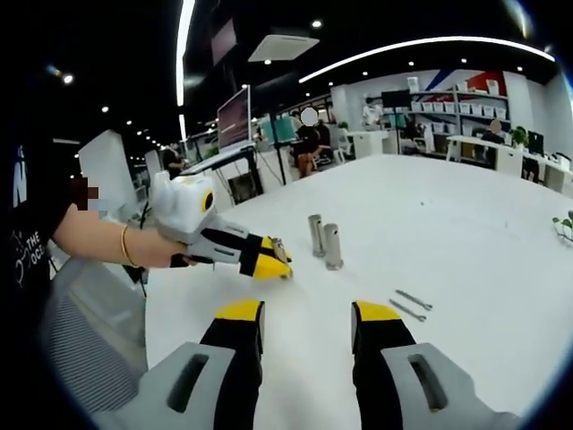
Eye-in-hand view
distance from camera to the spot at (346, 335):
16 centimetres
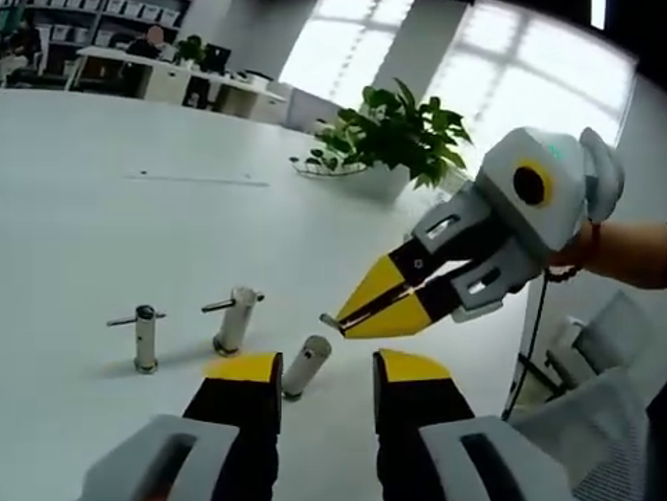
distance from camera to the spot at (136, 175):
38 centimetres
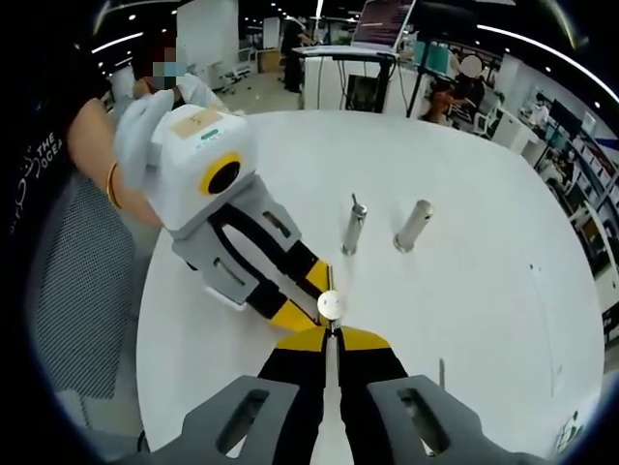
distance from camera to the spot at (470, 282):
20 centimetres
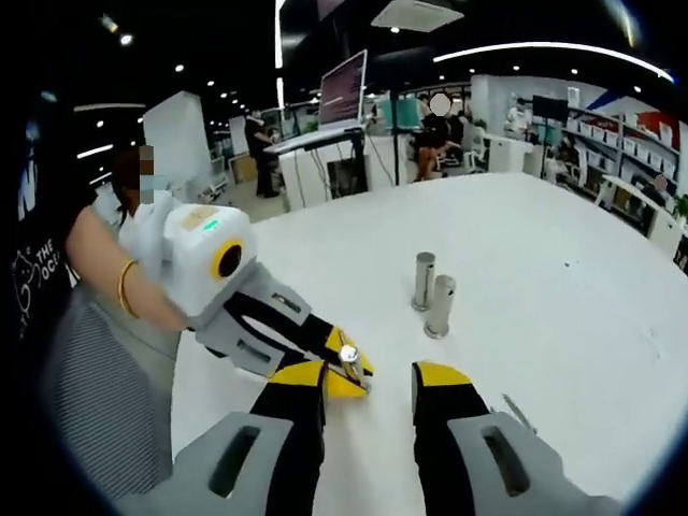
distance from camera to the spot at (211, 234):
10 centimetres
